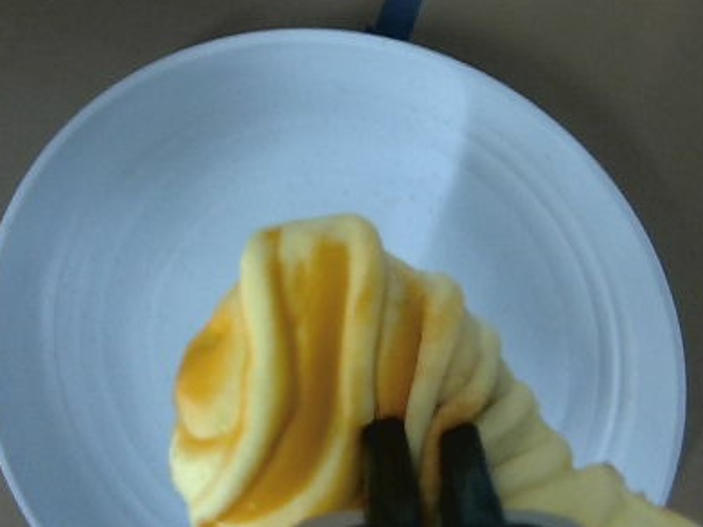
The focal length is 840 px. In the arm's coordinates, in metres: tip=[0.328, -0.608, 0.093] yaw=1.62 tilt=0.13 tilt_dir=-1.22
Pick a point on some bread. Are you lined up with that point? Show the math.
Bread: pixel (320, 393)
Going straight down, the gripper lands at: (440, 324)
Gap right in the image ≈ -0.017 m
Gap up in the image ≈ 0.022 m (measured in the arm's xy plane; from this camera angle, the point appears below the landing spot)
Image right, in the arm's axes = (cos(yaw), sin(yaw)) = (cos(1.62), sin(1.62)) = (-0.049, 0.999)
Image up, in the arm's axes = (-sin(yaw), cos(yaw)) = (-0.999, -0.049)
Move = gap right * image right + gap up * image up = -0.017 * (-0.049, 0.999) + 0.022 * (-0.999, -0.049) = (-0.021, -0.018) m
Goal = tip + move = (0.328, -0.608) + (-0.021, -0.018) = (0.307, -0.626) m
Distance to move = sqrt((-0.021)^2 + (-0.018)^2) = 0.028 m
Lined up (within 0.02 m)? 0.028 >= 0.02, so no
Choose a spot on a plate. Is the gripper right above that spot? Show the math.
Plate: pixel (123, 265)
Going straight down, the gripper lands at: (440, 324)
Gap right in the image ≈ -0.096 m
Gap up in the image ≈ 0.020 m
Image right, in the arm's axes = (cos(yaw), sin(yaw)) = (cos(1.62), sin(1.62)) = (-0.049, 0.999)
Image up, in the arm's axes = (-sin(yaw), cos(yaw)) = (-0.999, -0.049)
Move = gap right * image right + gap up * image up = -0.096 * (-0.049, 0.999) + 0.020 * (-0.999, -0.049) = (-0.015, -0.097) m
Goal = tip + move = (0.328, -0.608) + (-0.015, -0.097) = (0.313, -0.705) m
Distance to move = sqrt((-0.015)^2 + (-0.097)^2) = 0.098 m
Lined up (within 0.02 m)? 0.098 >= 0.02, so no
